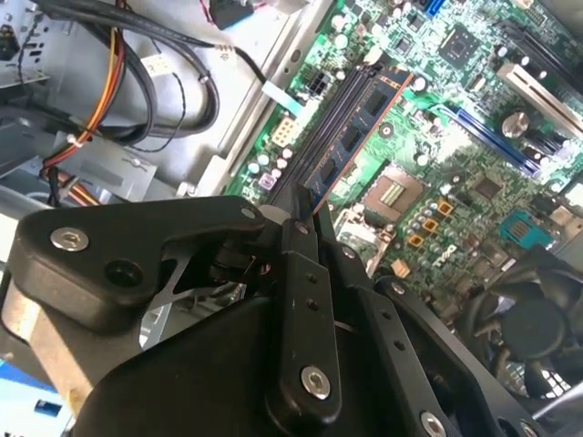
distance camera the ram at [365, 110]
In mm, please.
Answer: Approximately 142 millimetres.
camera to the point at [142, 304] distance pls
In mm, please.
Answer: The point at [142, 304] sits about 66 millimetres away.
How far into the scene is the point at [324, 315], counting from the camera, in mm?
Answer: Approximately 81 millimetres.
Is the distance from the camera to the point at [83, 85] smaller than the distance from the camera to the point at [494, 178]?
Answer: yes
Determine the distance from the point at [324, 315] to the ram at [365, 110]. In mm, please.
Answer: approx 91 millimetres
The point at [170, 46] or the point at [143, 255], which one's closer?
Answer: The point at [143, 255], it seems.
If you stretched a string from the point at [263, 73] straight to the point at [83, 85], how long would it be, in mm?
Answer: It's about 130 millimetres.
What distance is the point at [263, 73] from the camera at, in mm?
Answer: Roughly 262 millimetres from the viewpoint.
